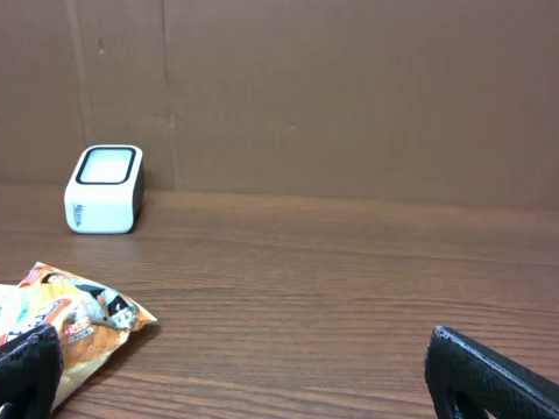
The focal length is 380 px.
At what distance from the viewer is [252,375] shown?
306 mm

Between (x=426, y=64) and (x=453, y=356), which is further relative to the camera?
(x=426, y=64)

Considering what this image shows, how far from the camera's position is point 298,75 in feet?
1.829

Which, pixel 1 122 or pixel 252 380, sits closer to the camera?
pixel 252 380

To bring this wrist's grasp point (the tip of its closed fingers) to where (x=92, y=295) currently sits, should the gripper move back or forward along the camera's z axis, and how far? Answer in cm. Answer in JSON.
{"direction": "forward", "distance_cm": 20.2}

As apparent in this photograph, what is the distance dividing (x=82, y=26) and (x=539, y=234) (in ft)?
2.376

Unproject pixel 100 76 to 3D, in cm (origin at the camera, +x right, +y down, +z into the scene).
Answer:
(-27.6, -20.6, 55.6)

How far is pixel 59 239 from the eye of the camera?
469mm

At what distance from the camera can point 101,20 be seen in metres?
0.522

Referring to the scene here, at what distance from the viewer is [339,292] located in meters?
0.413

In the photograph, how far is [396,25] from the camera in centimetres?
52.9

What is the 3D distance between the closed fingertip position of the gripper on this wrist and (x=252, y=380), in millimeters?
232

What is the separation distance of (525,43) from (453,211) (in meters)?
0.248

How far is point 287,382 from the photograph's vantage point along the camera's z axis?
30.4 cm

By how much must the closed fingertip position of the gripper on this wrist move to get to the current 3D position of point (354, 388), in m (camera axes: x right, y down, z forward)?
(0.068, 0.106, 0.210)

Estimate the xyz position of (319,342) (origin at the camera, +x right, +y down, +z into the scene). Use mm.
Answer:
(35, 120, 344)

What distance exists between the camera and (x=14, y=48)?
537mm

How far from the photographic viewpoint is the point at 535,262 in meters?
0.498

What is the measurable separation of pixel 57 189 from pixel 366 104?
523 millimetres

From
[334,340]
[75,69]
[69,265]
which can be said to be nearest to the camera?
[334,340]

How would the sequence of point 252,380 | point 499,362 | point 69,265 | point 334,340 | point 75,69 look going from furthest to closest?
1. point 75,69
2. point 69,265
3. point 334,340
4. point 252,380
5. point 499,362

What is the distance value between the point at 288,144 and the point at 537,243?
1.213ft

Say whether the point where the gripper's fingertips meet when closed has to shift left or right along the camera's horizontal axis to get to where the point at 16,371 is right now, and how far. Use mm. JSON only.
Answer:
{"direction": "left", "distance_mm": 44}

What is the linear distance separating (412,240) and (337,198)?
15.2 cm

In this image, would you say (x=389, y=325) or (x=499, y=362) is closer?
(x=499, y=362)

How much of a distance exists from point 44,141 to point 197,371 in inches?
20.06

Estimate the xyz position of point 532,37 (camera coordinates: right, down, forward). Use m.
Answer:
(0.337, -0.230, 0.538)
